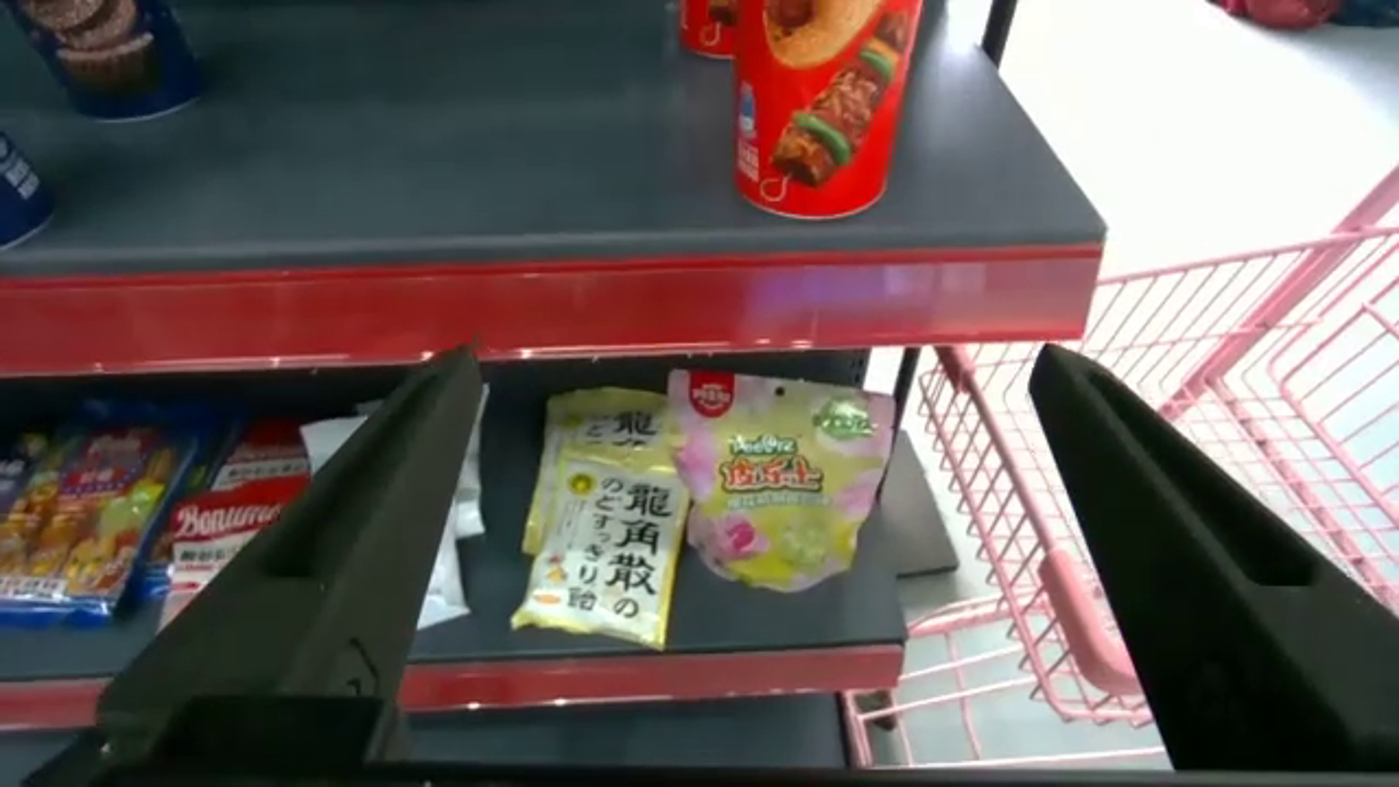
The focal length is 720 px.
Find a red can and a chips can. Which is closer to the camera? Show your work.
Red can: at (823, 51), depth ≈ 24.4 cm
Chips can: at (110, 42), depth ≈ 34.7 cm
Depths: 24.4 < 34.7
Closer to the camera: red can
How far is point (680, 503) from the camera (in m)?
0.67
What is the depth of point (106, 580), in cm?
62.0
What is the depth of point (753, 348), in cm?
30.2
